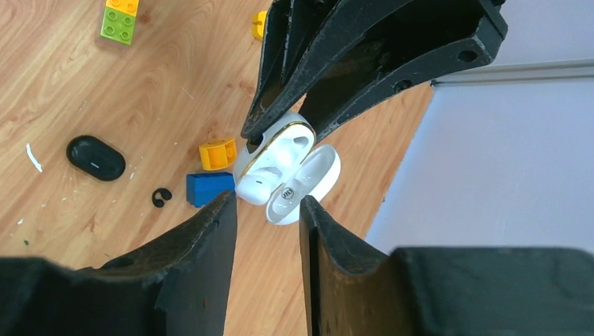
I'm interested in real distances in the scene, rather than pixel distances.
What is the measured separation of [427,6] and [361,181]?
59.2 cm

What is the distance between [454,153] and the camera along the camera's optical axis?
762mm

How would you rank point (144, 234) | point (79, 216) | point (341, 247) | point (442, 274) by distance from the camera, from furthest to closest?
point (144, 234), point (79, 216), point (341, 247), point (442, 274)

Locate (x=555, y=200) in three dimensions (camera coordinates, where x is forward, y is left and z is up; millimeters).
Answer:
(602, -437, -54)

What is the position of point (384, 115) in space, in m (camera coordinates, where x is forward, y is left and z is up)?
(0.748, -0.188, 0.113)

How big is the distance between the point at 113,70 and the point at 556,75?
2.607 feet

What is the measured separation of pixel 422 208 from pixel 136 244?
558 mm

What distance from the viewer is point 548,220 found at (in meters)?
0.592

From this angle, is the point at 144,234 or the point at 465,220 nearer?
the point at 144,234

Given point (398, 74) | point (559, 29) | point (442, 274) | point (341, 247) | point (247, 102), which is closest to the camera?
point (442, 274)

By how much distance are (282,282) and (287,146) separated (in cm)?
50.1

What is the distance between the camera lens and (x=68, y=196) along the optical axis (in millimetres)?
391

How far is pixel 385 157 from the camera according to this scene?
2.526 ft

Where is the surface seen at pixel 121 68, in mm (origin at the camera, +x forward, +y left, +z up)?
(406, 215, 122)

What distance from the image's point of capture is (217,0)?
47.1 cm

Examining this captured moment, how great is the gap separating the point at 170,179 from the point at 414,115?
1.928 ft

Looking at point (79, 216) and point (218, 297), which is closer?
point (218, 297)

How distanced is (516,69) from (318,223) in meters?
0.818

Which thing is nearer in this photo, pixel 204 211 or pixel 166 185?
pixel 204 211

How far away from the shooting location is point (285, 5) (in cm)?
18.4

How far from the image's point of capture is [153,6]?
1.373 ft

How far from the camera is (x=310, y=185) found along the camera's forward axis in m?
0.177

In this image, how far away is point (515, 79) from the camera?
75.4 cm
